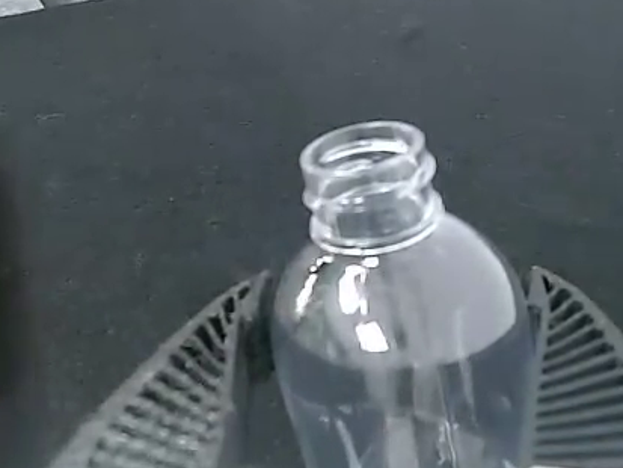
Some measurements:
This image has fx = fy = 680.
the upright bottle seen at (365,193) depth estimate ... 107 millimetres
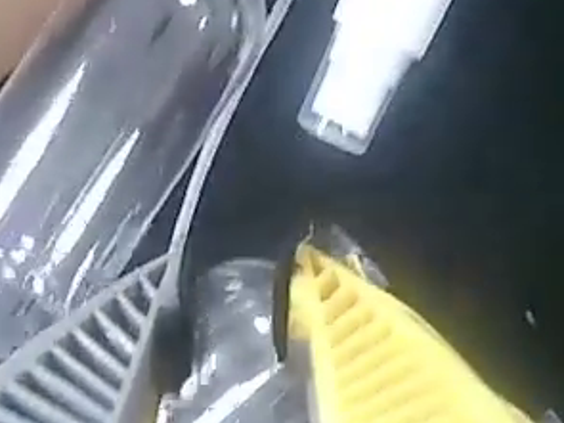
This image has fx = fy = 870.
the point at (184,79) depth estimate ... 191 millimetres
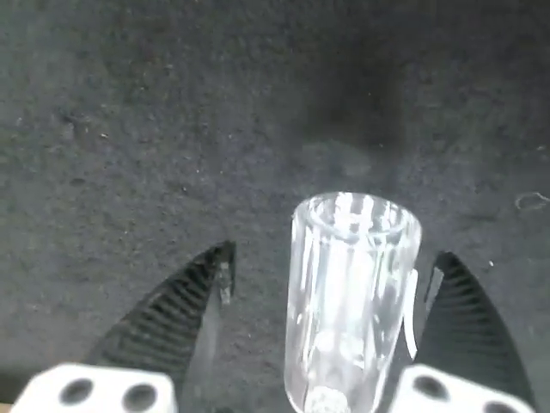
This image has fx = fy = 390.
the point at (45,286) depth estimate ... 194 millimetres
